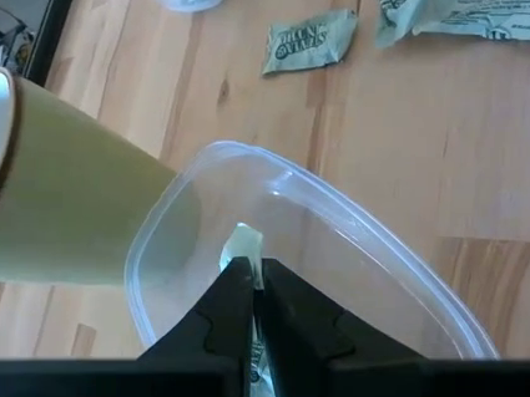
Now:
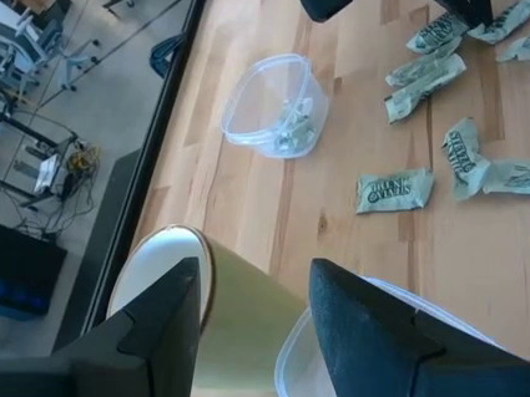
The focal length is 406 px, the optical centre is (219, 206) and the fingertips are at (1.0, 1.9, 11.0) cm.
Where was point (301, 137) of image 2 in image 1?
out of view
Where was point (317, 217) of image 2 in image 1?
[219, 82]
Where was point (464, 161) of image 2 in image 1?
out of view
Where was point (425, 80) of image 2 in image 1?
out of view
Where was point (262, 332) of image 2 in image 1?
[111, 214]
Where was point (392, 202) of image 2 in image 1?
[303, 57]
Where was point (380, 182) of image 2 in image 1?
[292, 31]
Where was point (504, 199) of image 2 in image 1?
[438, 46]
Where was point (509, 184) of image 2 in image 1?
[447, 21]
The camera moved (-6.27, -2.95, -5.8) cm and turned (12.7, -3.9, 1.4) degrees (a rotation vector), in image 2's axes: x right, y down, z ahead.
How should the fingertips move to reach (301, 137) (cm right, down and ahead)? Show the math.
Same point in image 1: out of view, so can't triangulate
Depth by eye: about 35.2 cm
Right of the camera = (x - centre x) * depth / focal length = (301 - 219) * 35.2 / 406 = 7.1 cm
Down from the camera = (y - centre y) * depth / focal length = (137 - 206) * 35.2 / 406 = -6.0 cm
Offset = (right, down, depth) - fingertips = (7.1, -6.0, 35.2) - (1.0, 1.9, 11.0) = (6.1, -7.9, 24.2) cm
Between the fingers? no
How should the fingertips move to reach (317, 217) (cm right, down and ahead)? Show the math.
Same point in image 1: (219, 82)
Lens distortion: small
With the camera's turn undone = (219, 82) rotated by (-12.7, 3.9, -1.4) degrees = (244, 175)
Shift in x = 244 - 317 = -73 px
Pixels from centre = 244 - 219 = 25 px
Depth = (focal length * move right - pixels from centre * move ahead) / shift = (406 * (-6.27) - 25 * (-5.8)) / (-73) = (-2545.62 - (-145)) / (-73) = -2400.62 / (-73) = 32.9 cm
Right of the camera = (x - centre x) * depth / focal length = (317 - 219) * 32.9 / 406 = 7.9 cm
Down from the camera = (y - centre y) * depth / focal length = (217 - 206) * 32.9 / 406 = 0.9 cm
Offset = (right, down, depth) - fingertips = (7.9, 0.9, 32.9) - (1.0, 1.9, 11.0) = (6.9, -1.0, 21.9) cm
Between the fingers? no
